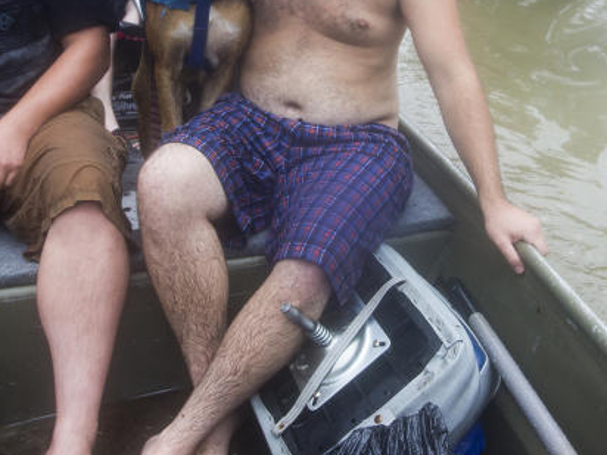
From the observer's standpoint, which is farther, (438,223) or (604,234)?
(604,234)

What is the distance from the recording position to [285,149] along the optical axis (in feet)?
6.56

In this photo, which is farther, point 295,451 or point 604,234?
point 604,234

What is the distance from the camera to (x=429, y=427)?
4.53 feet

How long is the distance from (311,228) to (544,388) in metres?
0.74

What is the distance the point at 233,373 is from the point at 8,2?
4.22ft

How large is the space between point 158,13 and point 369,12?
73 cm

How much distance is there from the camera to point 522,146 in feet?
14.5

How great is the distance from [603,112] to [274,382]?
13.8 feet

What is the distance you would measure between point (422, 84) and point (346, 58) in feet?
12.1

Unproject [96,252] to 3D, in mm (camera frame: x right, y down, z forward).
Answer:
(-544, 55, 1725)

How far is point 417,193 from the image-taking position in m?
2.15

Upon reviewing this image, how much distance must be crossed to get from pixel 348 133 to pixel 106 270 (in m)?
0.83

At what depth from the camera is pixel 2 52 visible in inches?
75.7

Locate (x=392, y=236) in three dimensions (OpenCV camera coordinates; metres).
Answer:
(0.29, 0.02, 1.96)

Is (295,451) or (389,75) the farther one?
(389,75)

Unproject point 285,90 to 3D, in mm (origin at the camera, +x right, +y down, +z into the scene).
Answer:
(-57, -479, 2104)

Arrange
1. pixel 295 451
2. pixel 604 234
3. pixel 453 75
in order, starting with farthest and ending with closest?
pixel 604 234 → pixel 453 75 → pixel 295 451

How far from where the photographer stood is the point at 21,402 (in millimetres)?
1930

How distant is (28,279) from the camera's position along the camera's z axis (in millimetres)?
1753

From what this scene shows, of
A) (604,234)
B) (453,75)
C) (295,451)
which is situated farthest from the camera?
(604,234)

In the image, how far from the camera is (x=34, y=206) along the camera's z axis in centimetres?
181

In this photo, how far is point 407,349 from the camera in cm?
160
